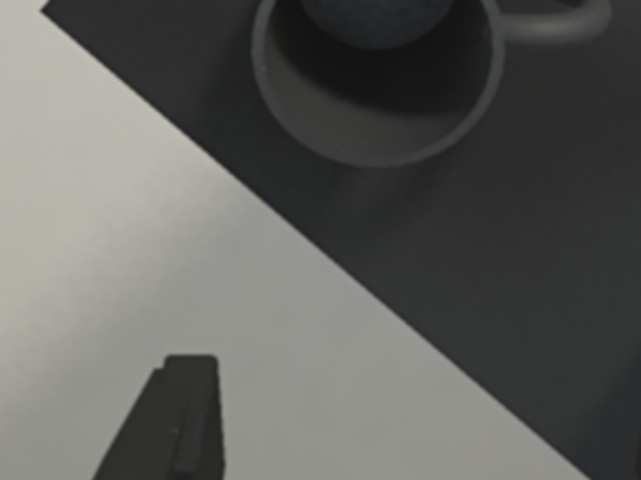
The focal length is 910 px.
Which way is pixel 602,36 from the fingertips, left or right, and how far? 8.6 centimetres to the right.
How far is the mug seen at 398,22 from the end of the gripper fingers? 23.7 centimetres.
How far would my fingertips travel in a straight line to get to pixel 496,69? 14.4 centimetres.
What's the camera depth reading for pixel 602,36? 33.8 centimetres.
